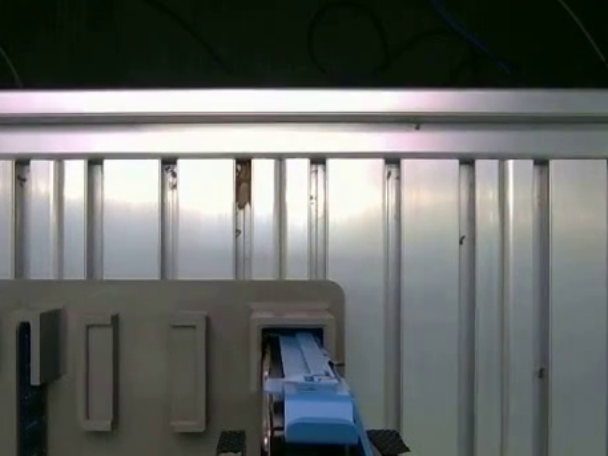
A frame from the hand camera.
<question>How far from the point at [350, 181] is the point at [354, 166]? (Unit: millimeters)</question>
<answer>Around 8 millimeters, point to point.</answer>
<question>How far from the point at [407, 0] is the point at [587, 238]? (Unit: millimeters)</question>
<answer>Around 970 millimeters, point to point.</answer>
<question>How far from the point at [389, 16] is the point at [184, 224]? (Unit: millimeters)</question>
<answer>Around 985 millimeters, point to point.</answer>
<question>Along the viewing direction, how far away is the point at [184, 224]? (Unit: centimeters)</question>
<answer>Around 27.8 centimeters.</answer>
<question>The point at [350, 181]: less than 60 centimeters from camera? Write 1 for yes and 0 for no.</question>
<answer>1</answer>
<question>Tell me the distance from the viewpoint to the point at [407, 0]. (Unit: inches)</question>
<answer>Somewhere near 44.5 inches.</answer>
